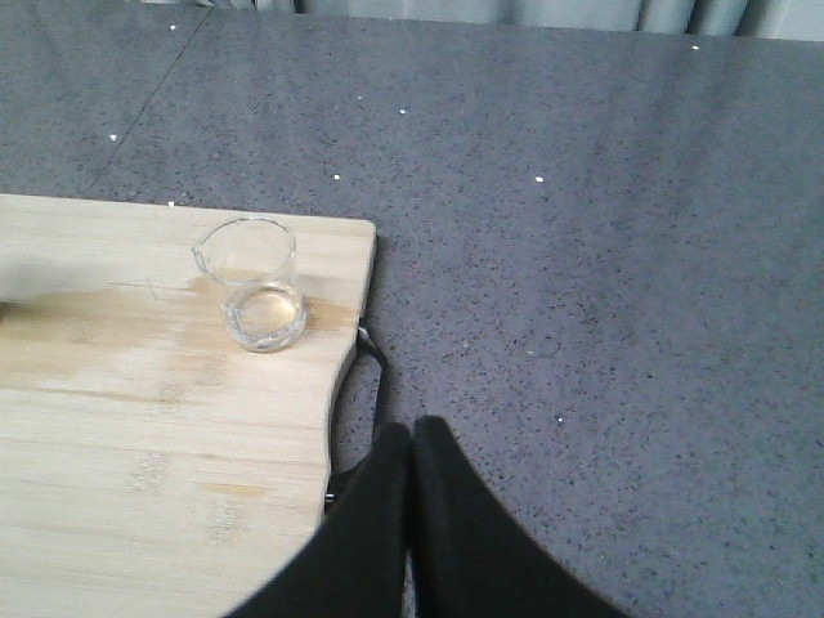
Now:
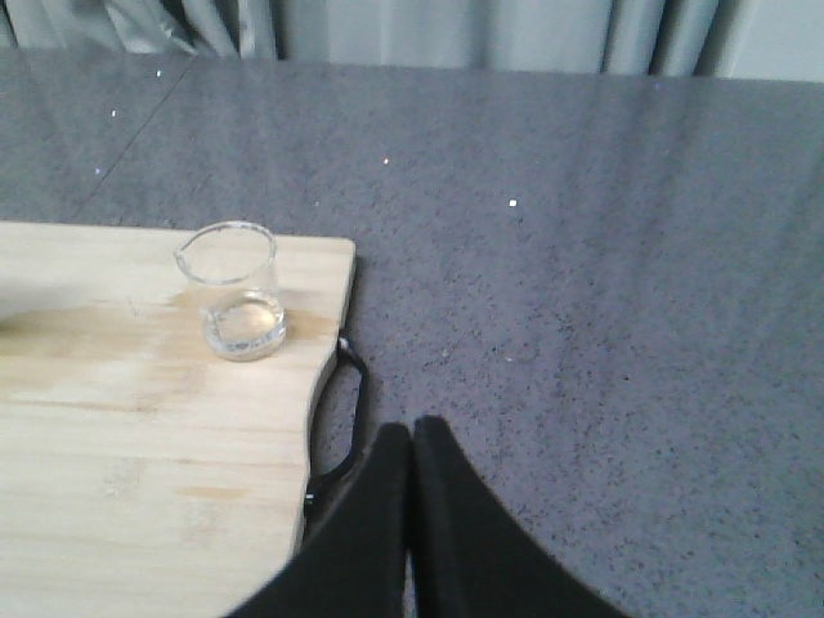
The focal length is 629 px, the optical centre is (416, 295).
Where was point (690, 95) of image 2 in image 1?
[731, 58]
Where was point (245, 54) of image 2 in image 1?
[261, 6]
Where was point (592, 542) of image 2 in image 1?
[608, 548]
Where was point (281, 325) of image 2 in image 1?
[301, 315]
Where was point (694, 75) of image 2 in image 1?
[736, 34]
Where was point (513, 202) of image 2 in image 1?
[539, 178]
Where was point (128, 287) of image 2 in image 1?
[147, 269]
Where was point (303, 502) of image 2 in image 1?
[323, 502]
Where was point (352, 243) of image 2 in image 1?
[372, 225]
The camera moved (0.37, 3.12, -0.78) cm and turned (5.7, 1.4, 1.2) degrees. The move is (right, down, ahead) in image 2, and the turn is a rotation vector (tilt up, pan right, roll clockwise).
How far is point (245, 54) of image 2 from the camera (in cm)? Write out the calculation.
In image 1: (261, 6)
Lens distortion: small
With the camera's turn undone = (261, 6) rotated by (-5.7, -1.4, -1.2) degrees = (246, 80)
Parallax in y = 80 - 54 = 26 px
Pixels from centre = 80 - 295 = -215 px
Depth = (focal length × move down - pixels from centre × move ahead) / parallax = (629 × 3.12 - (-215) × (-0.78)) / 26 = (1962.48 - 167.7) / 26 = 1794.78 / 26 = 69.0 cm
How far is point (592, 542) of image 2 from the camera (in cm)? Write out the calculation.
In image 1: (608, 548)
Lens distortion: small
With the camera's turn undone = (608, 548) rotated by (-5.7, -1.4, -1.2) degrees = (606, 618)
Parallax in y = 618 - 542 = 76 px
Pixels from centre = 618 - 295 = 323 px
Depth = (focal length × move down - pixels from centre × move ahead) / parallax = (629 × 3.12 - 323 × (-0.78)) / 76 = (1962.48 - (-251.94)) / 76 = 2214.42 / 76 = 29.1 cm
